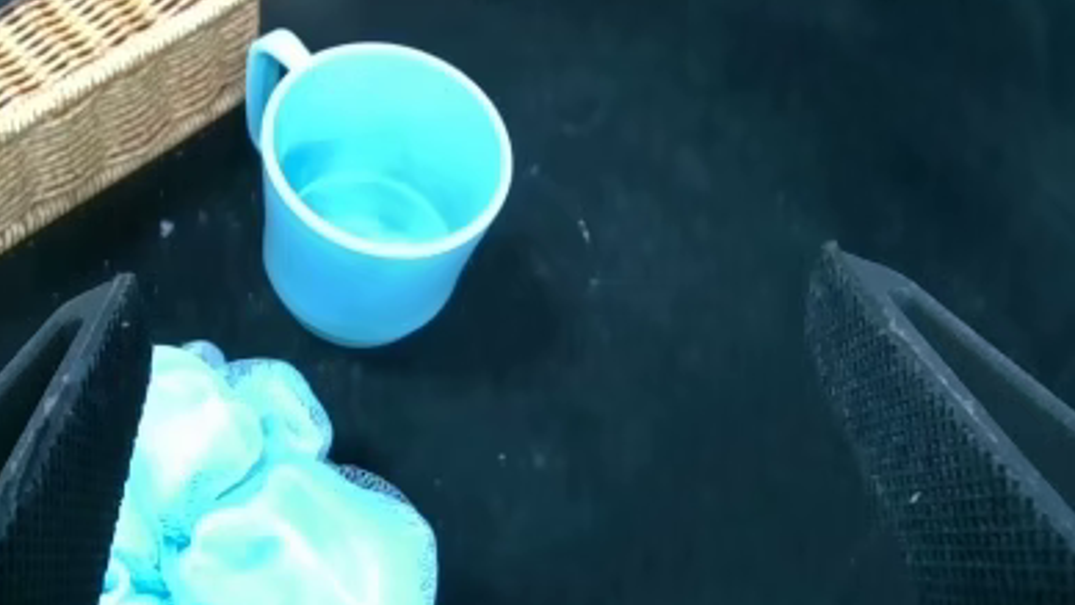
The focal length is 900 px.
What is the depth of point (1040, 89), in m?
0.473
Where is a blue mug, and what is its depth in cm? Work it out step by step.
Location: (377, 122)
Edges: (378, 45), (378, 343)
Span in pixels = 343 - 45 = 298 px
Real span ~ 10.6 cm
Distance from the camera = focal length * real span / span in pixels = 900 * 10.6 / 298 = 32.0 cm
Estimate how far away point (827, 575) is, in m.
0.340
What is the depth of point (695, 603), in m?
0.328
